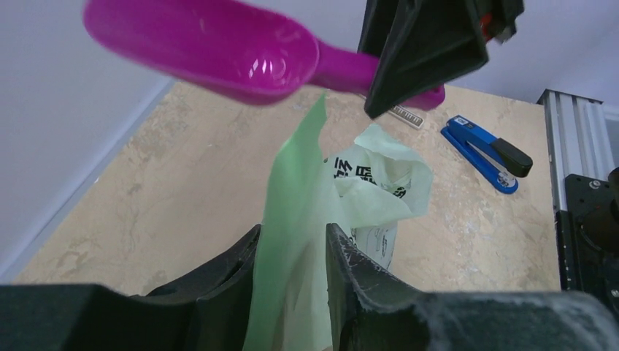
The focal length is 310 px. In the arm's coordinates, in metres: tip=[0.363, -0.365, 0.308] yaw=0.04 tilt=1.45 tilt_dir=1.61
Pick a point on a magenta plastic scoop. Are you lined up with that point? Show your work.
Magenta plastic scoop: pixel (224, 44)
Spot straight below the gripper: (297, 231)
Gap right in the image ≈ -0.045 m
Gap up in the image ≈ 0.108 m
Image right, in the arm's axes = (cos(yaw), sin(yaw)) = (cos(0.04), sin(0.04)) = (0.999, 0.040)
Image up, in the arm's axes = (-sin(yaw), cos(yaw)) = (-0.040, 0.999)
Move = gap right · image right + gap up · image up = -0.045 · (0.999, 0.040) + 0.108 · (-0.040, 0.999) = (-0.049, 0.106) m
Goal = tip + move = (0.363, -0.365) + (-0.049, 0.106) = (0.314, -0.259) m
Length of the move = √((-0.049)² + 0.106²) = 0.117 m
Lined up (within 0.02 m)? 0.117 ≥ 0.02, so no
